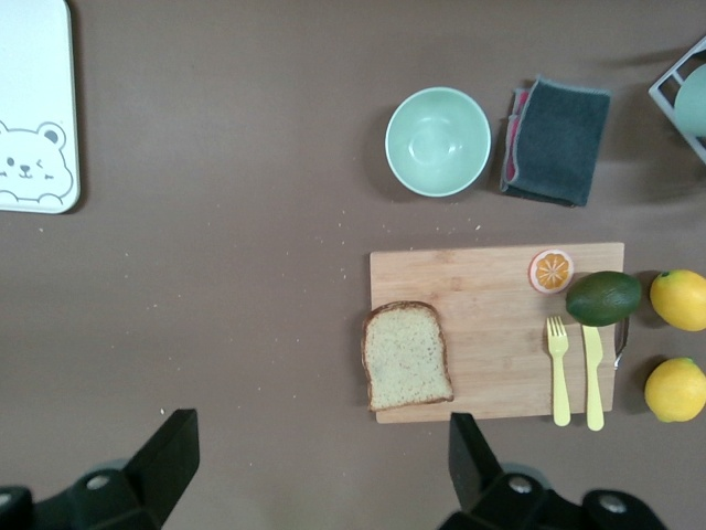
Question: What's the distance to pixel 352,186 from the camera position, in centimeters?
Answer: 54.2

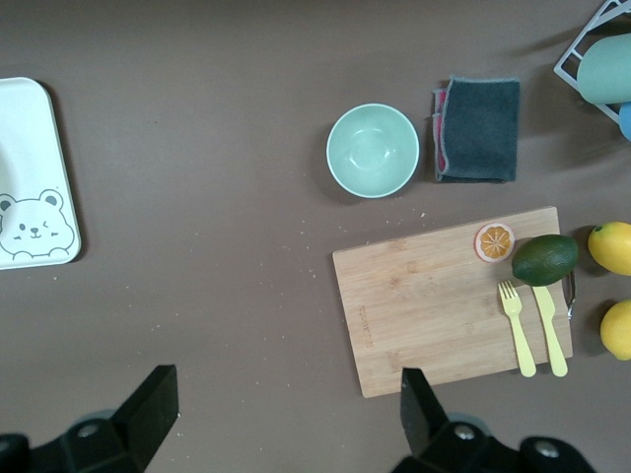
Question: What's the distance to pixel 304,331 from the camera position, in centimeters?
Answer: 59.0

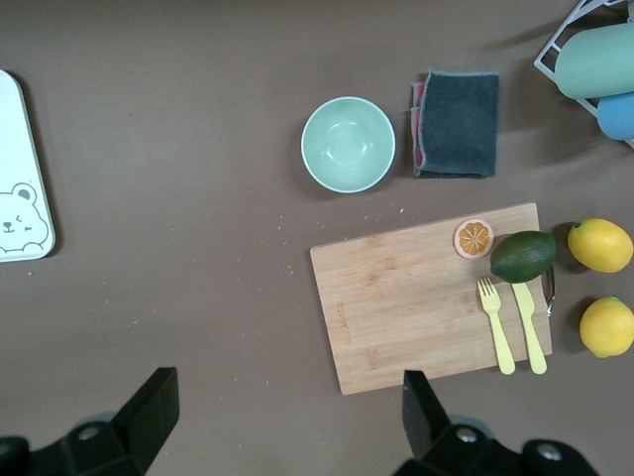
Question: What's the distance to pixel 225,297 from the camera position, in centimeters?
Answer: 57.9

